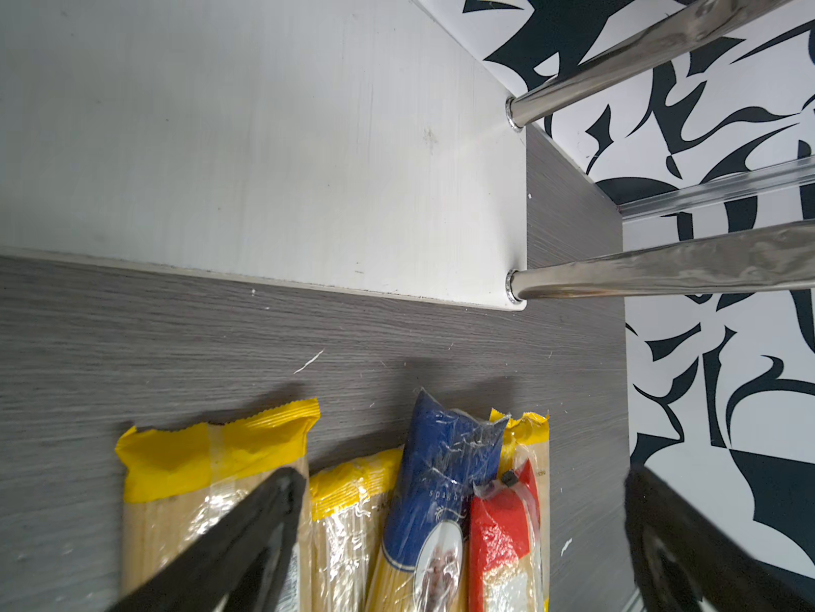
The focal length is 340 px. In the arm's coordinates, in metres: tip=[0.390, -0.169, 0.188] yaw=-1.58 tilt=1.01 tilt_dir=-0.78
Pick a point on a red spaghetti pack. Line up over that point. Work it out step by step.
Red spaghetti pack: at (505, 526)
Going straight down, the gripper lands at: (256, 425)
Offset right in the picture: about 0.146 m
Offset up in the picture: about -0.075 m
Picture right, in the arm's axes = (cos(yaw), sin(yaw)) = (cos(-1.58), sin(-1.58)) = (-0.009, -1.000)
Picture up, in the arm's axes = (-sin(yaw), cos(yaw)) = (1.000, -0.009)
Move = offset right * picture right + offset up * picture up = 0.146 * (-0.009, -1.000) + (-0.075) * (1.000, -0.009) = (-0.076, -0.145) m
Target = tip + move = (0.390, -0.169) + (-0.076, -0.145) = (0.314, -0.314) m
Distance to move = sqrt((-0.076)^2 + (-0.145)^2) = 0.164 m
Already lined up (within 0.02 m)? 0.164 >= 0.02, so no
